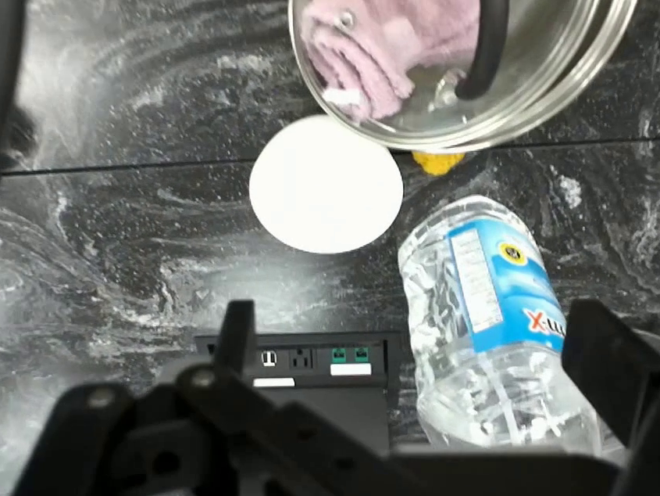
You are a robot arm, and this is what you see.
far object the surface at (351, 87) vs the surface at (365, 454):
surface at (351, 87)
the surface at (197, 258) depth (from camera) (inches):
21.8
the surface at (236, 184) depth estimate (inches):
19.6
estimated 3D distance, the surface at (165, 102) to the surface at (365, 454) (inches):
16.3
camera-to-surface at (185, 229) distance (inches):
20.9
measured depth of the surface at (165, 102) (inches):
17.7
